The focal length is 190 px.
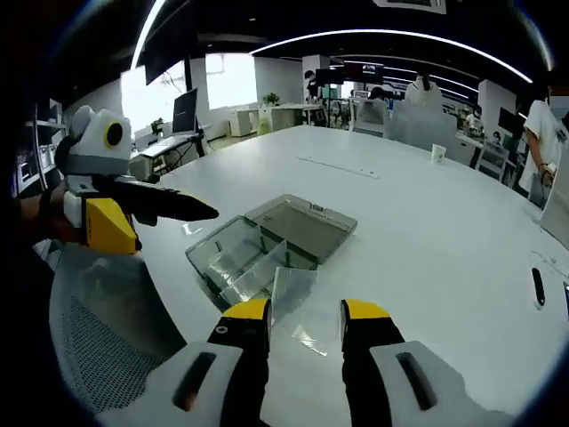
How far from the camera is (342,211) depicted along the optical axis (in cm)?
39.0

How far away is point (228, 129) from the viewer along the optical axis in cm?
451.1

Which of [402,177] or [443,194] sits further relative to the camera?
[402,177]

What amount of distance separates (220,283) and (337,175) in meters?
0.425

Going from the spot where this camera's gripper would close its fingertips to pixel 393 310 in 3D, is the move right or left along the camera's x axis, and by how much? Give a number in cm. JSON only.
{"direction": "right", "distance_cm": 11.3}

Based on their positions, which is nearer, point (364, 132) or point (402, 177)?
point (402, 177)

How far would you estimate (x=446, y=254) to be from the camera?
0.266 metres

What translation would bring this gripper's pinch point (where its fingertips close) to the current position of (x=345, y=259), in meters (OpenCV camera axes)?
(0.061, 0.011, 0.158)

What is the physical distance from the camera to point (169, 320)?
0.632ft

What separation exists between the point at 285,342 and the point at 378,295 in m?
0.137

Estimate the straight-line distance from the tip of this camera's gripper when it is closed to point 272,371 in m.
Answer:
0.125

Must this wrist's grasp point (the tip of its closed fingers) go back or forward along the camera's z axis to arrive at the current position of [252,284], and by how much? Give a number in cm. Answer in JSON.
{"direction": "forward", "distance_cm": 9.8}

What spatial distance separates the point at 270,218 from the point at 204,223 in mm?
158

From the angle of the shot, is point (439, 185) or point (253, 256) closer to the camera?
point (253, 256)

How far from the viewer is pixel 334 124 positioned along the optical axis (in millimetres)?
4352

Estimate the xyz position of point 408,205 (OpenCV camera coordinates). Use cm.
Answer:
(26.1, -2.6, 39.7)

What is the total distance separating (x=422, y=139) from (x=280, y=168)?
97.7 centimetres

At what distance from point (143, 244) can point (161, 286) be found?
0.158 m

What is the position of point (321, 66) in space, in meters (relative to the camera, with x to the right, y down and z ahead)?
(0.683, -4.775, 4.511)

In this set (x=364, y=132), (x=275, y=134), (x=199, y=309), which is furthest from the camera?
(x=364, y=132)

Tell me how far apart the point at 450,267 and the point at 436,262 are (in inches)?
1.27

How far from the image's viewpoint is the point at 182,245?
12.48 inches

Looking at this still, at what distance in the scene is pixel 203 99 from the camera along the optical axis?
362.3cm

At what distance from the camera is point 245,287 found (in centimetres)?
21.5

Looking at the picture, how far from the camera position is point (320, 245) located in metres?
0.294

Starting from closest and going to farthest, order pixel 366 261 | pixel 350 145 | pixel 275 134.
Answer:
pixel 366 261, pixel 350 145, pixel 275 134

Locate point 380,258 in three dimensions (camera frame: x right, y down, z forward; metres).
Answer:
(0.132, 0.067, 0.280)
